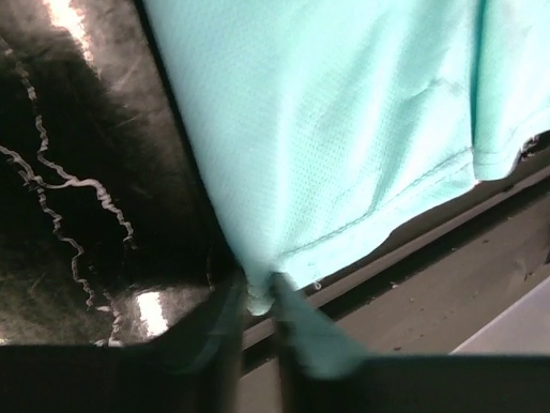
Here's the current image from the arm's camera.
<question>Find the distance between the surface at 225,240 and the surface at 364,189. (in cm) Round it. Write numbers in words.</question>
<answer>Six centimetres.</answer>
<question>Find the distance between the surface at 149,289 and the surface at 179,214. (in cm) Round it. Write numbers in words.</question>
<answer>Three centimetres.</answer>
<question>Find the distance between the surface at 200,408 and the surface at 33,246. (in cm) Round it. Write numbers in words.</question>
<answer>Six centimetres.</answer>
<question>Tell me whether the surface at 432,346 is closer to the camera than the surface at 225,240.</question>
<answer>Nope.</answer>
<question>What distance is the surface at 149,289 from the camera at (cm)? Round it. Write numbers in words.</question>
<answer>Thirteen centimetres.</answer>
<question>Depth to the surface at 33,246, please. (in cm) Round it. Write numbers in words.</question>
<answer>Ten centimetres.</answer>
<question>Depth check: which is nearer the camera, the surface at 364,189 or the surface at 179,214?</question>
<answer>The surface at 179,214.</answer>
